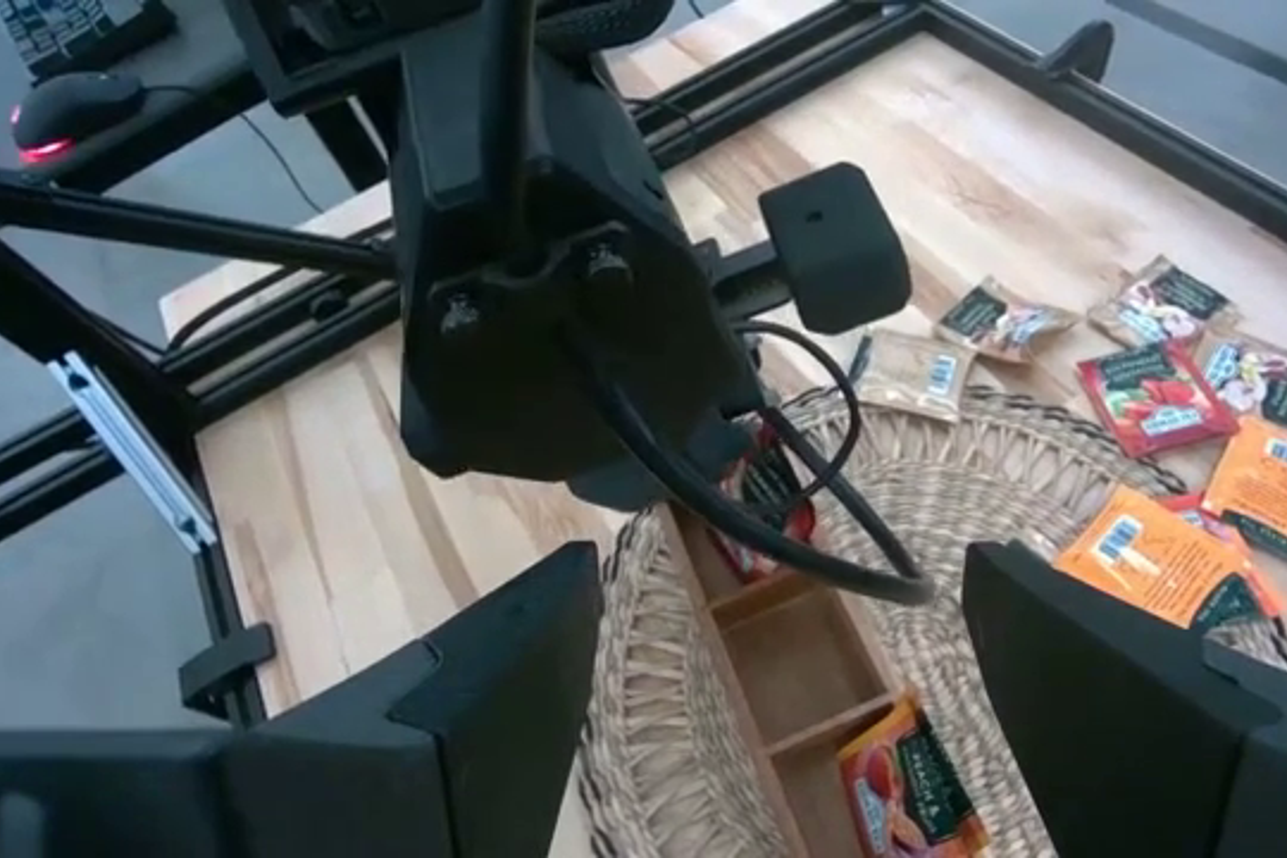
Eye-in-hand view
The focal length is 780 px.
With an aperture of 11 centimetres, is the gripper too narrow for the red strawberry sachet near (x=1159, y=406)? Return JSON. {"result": false}
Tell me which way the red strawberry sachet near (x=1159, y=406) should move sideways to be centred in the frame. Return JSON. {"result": "left"}
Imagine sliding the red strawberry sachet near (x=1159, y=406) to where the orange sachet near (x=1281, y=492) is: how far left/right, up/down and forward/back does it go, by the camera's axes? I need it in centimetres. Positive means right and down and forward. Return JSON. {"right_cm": 4.5, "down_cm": 4.9, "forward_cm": -4.0}
